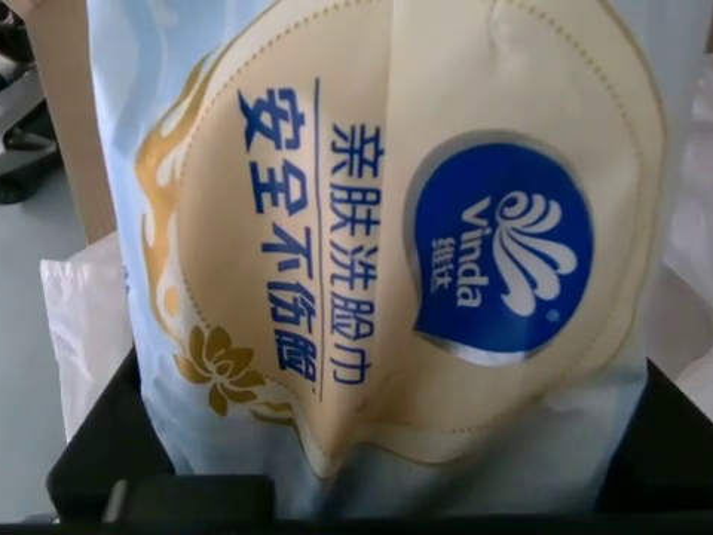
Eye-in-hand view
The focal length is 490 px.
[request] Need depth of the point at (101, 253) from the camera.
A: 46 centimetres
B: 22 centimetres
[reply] B
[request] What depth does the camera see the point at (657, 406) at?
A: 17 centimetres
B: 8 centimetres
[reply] B
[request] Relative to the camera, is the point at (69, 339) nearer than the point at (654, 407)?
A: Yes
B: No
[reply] B
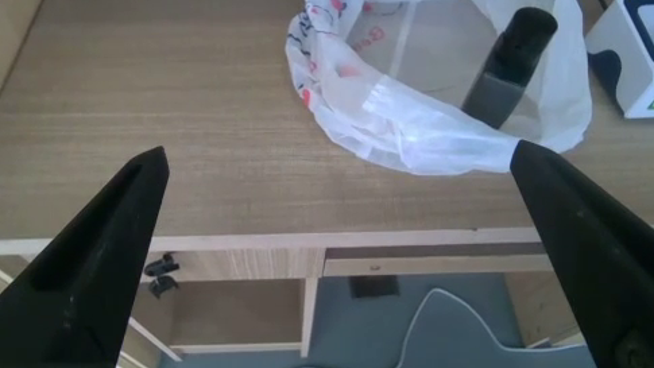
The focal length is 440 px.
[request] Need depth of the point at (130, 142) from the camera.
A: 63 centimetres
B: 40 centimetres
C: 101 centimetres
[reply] B
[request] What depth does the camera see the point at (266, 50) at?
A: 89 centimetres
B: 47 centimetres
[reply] B
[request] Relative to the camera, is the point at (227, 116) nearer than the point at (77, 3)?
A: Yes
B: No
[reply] A
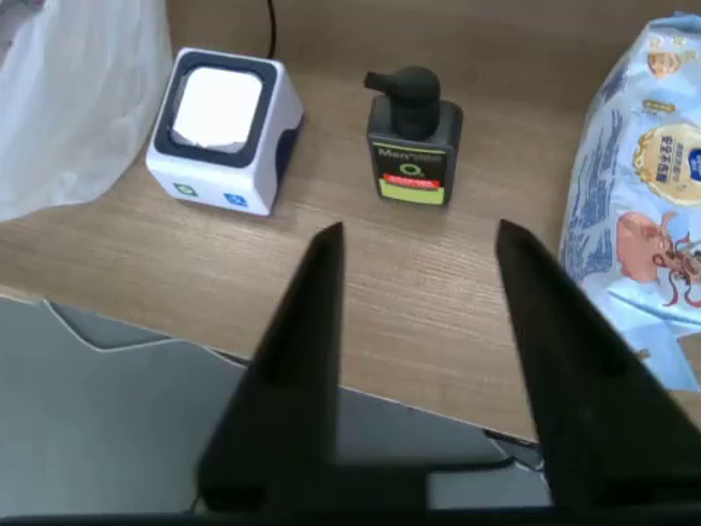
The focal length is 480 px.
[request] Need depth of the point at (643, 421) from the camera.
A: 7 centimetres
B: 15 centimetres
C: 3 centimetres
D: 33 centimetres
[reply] A
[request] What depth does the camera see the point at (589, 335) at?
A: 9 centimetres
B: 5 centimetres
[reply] A
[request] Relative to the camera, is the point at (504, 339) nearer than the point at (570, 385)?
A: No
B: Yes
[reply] A
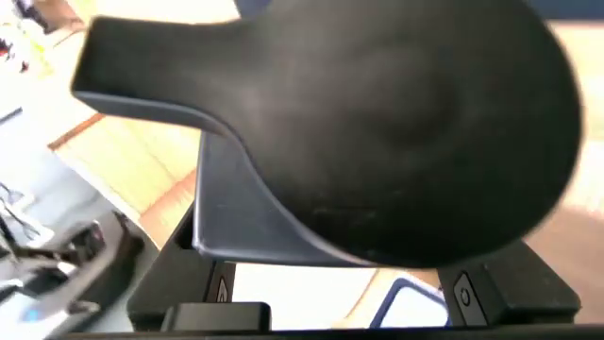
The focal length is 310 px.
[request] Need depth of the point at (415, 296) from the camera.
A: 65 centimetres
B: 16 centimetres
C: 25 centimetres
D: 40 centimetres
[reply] D
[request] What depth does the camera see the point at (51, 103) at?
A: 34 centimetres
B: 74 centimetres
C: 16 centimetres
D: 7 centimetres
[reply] B
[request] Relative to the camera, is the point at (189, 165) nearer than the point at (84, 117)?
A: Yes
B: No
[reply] B
